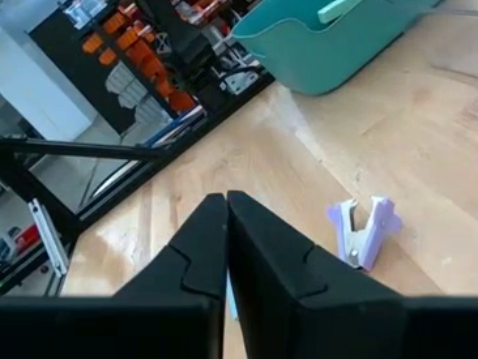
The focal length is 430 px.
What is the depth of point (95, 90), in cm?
406.9
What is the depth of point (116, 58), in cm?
285.8
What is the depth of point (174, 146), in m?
0.753
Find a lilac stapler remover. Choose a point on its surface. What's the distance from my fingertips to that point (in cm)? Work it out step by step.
Where the fingertips would meet: pixel (224, 209), depth ~ 10.9 cm
Lilac stapler remover: pixel (358, 243), depth ~ 30.2 cm
Ahead = object depth - fingertip depth = 30.2 - 10.9 = 19.3 cm
Right of the fingertips ~ 11.5 cm
Down from the fingertips ~ 5.8 cm
Distance = sqrt(ahead**2 + right**2 + down**2) = sqrt(19.3**2 + 11.5**2 + 5.8**2) = 23.2 cm
